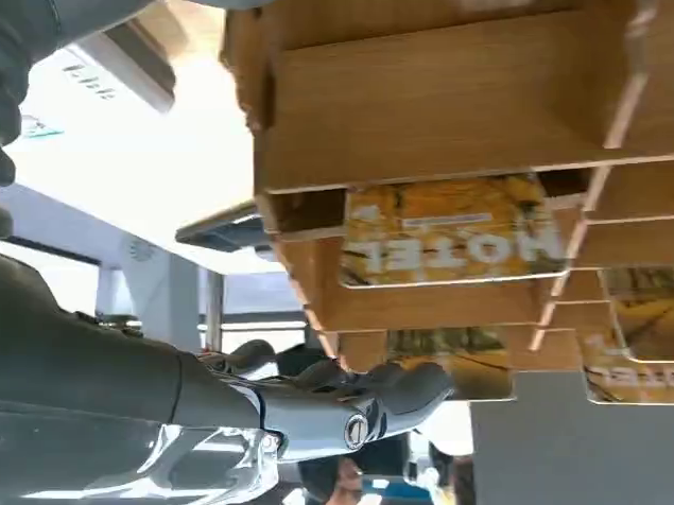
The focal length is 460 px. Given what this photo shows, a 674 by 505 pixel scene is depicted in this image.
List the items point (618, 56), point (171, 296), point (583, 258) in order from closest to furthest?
point (618, 56) < point (583, 258) < point (171, 296)

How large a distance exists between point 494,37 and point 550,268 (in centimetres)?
7.8

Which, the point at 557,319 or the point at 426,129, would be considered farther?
the point at 557,319

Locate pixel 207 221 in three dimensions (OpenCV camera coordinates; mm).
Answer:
(-120, -29, 424)

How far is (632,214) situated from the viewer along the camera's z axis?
0.146 meters

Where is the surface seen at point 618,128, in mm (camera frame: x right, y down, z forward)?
(74, -32, 122)

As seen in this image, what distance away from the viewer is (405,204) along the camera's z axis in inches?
5.23

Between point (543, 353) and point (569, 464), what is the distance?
17.8 centimetres

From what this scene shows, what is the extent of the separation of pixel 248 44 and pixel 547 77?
91mm

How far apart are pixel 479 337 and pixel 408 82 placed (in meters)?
0.125

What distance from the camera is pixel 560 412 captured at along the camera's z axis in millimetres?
369

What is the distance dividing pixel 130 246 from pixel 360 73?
1523mm

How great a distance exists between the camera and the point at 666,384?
7.50 inches

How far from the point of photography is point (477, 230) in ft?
0.398

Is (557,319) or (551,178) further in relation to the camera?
(557,319)

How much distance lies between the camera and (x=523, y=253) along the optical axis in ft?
0.371

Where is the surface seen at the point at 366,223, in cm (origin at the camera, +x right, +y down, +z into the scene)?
(0.8, -0.8, 13.0)

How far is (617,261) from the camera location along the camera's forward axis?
0.167 meters

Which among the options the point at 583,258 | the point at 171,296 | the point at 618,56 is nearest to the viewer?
the point at 618,56

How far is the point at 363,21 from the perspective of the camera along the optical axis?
147 millimetres

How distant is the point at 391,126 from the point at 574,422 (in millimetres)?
329

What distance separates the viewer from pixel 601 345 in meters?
0.206

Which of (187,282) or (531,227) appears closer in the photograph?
(531,227)
